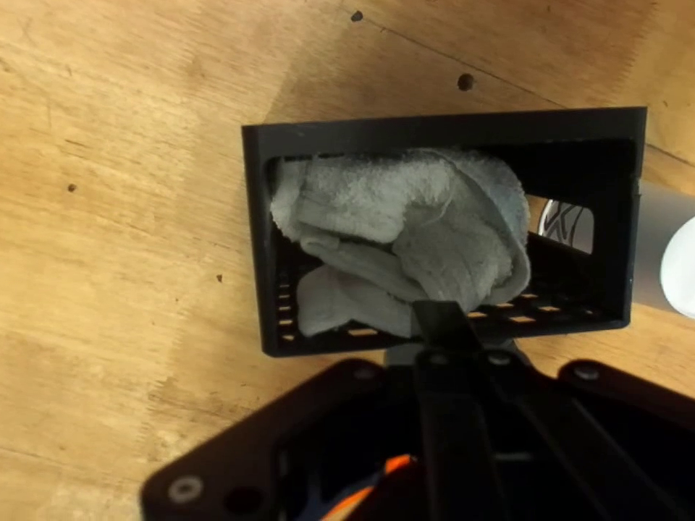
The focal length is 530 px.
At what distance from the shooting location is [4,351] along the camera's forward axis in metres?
0.303

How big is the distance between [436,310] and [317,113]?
17.1 centimetres

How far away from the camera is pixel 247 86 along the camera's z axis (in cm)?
28.7

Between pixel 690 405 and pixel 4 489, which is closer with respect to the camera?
pixel 690 405

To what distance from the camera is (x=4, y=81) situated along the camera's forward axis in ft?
0.895

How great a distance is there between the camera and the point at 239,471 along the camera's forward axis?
0.088 metres

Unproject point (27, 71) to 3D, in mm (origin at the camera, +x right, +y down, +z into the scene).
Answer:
(-165, -98, 273)

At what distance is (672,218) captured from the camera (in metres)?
0.237

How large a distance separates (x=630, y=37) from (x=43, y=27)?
317 millimetres

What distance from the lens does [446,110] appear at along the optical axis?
11.88 inches

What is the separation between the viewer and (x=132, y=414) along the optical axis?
1.051 feet

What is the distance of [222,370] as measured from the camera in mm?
321

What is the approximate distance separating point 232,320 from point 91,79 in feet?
0.494

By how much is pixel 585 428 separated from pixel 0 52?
0.312 meters

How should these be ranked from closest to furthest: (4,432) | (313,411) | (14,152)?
(313,411) < (14,152) < (4,432)

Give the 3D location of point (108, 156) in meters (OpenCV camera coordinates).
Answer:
(-0.129, -0.056, 0.287)

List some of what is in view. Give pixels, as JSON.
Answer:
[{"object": "towel", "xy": [444, 246]}, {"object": "box", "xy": [441, 132]}]

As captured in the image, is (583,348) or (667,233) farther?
(583,348)
